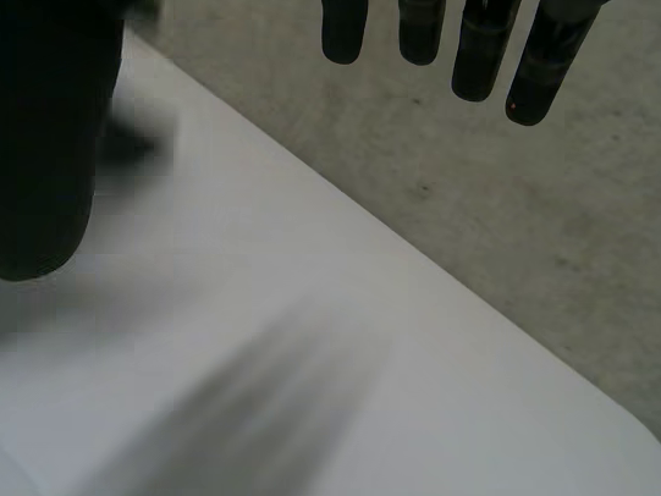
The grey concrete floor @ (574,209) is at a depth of 0.60 meters.
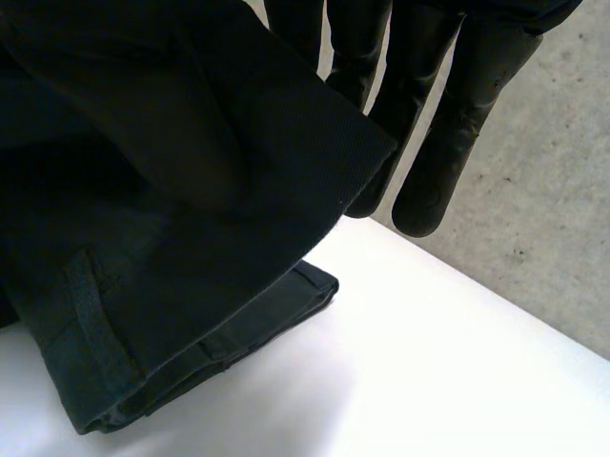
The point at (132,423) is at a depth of 0.25 meters.
